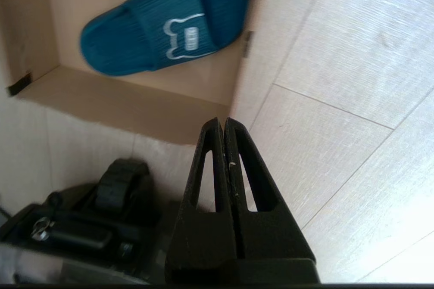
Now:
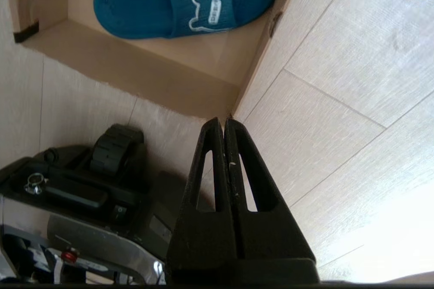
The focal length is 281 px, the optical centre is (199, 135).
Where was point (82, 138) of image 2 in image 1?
[90, 176]
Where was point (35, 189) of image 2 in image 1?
[42, 235]
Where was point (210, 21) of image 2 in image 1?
[188, 49]
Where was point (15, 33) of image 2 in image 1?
[8, 87]
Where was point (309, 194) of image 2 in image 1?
[326, 207]
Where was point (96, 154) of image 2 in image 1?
[100, 192]
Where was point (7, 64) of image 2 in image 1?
[12, 114]
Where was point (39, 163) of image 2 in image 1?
[44, 207]
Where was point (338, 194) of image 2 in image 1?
[357, 204]
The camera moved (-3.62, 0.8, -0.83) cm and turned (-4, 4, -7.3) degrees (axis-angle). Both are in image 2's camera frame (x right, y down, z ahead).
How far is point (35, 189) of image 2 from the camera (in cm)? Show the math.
Same point in image 1: (42, 235)
Lens distortion: small
Corrected for the turn = (42, 235) rotated by (4, -4, 7.3) degrees = (8, 195)
Disparity in x = 8 - 35 = -27 px
Pixels from centre = 8 - 199 = -191 px
Depth = (focal length * move right - pixels from centre * move ahead) / disparity = (281 * (-3.62) - (-191) * (-0.83)) / (-27) = (-1017.22 - 158.53) / (-27) = -1175.75 / (-27) = 43.5 cm
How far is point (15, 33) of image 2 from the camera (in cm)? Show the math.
Same point in image 1: (8, 87)
Lens distortion: small
Corrected for the turn = (8, 87) rotated by (4, -4, 7.3) degrees = (-16, 36)
Disparity in x = -16 - 15 = -31 px
Pixels from centre = -16 - 199 = -215 px
Depth = (focal length * move right - pixels from centre * move ahead) / disparity = (281 * (-3.62) - (-215) * (-0.83)) / (-31) = (-1017.22 - 178.45) / (-31) = -1195.67 / (-31) = 38.6 cm
